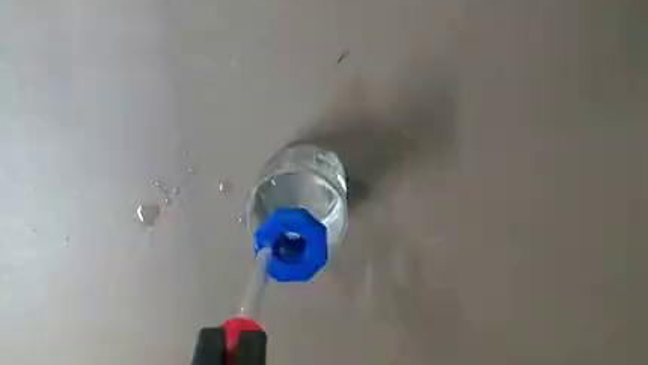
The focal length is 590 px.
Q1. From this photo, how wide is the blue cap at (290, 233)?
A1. 1.3 in

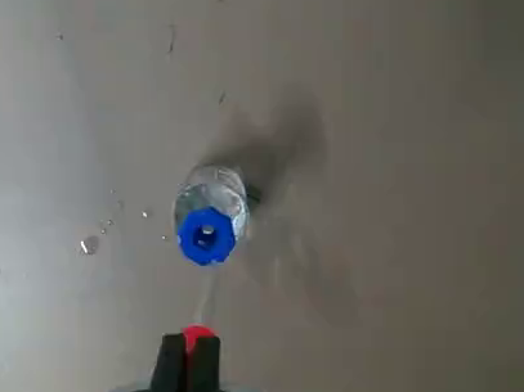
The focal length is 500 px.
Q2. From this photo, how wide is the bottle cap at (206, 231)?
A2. 1.3 in

